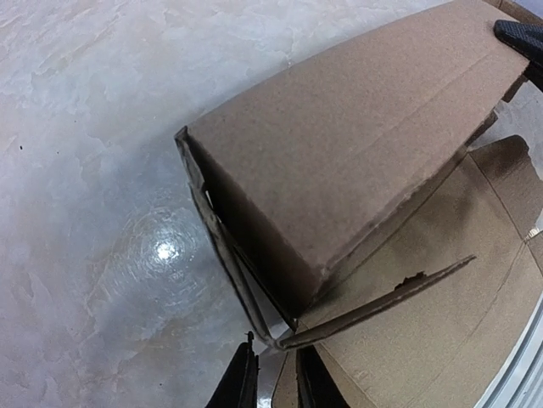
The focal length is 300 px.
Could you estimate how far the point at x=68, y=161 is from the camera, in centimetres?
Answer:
Around 14.7 centimetres.
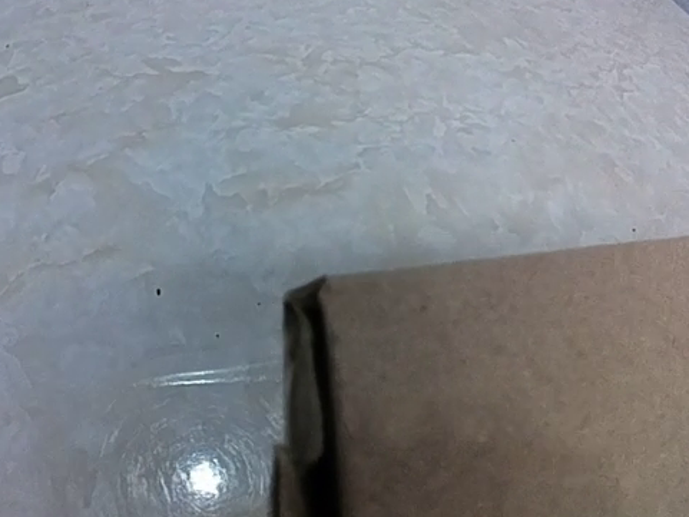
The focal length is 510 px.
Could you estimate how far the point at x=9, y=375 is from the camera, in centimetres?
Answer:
Around 17.2 centimetres.
